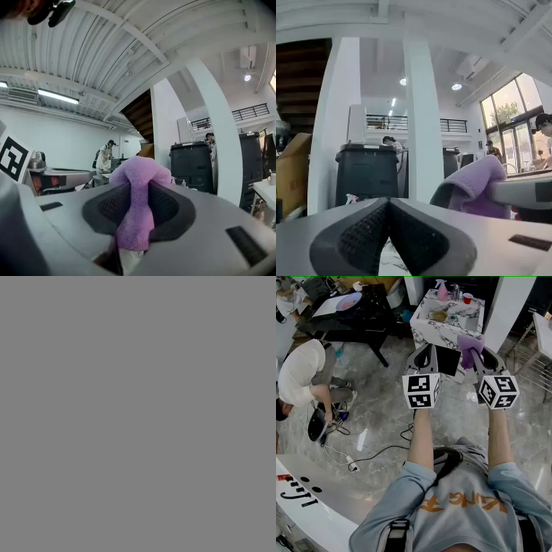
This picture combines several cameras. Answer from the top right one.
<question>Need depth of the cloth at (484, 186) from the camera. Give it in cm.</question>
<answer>Depth: 15 cm.</answer>
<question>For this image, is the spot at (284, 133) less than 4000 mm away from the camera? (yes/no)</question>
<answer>yes</answer>
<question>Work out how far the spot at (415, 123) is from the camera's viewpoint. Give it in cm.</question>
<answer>Looks like 101 cm.</answer>
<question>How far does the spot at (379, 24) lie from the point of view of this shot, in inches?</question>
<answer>49 in.</answer>
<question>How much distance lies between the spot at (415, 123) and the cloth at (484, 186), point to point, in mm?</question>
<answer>Roughly 883 mm in a straight line.</answer>
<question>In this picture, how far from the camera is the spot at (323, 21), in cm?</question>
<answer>The spot at (323, 21) sits about 103 cm away.</answer>
